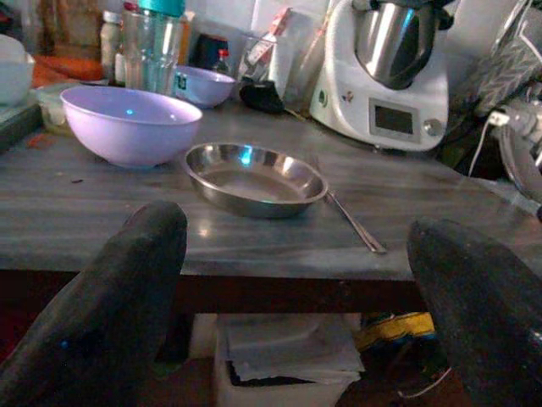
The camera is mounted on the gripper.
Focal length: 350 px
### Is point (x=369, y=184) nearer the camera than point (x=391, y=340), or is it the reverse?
point (x=369, y=184)

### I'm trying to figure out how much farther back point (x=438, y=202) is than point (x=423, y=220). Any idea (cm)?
38.7

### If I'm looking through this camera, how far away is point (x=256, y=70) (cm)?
78.8

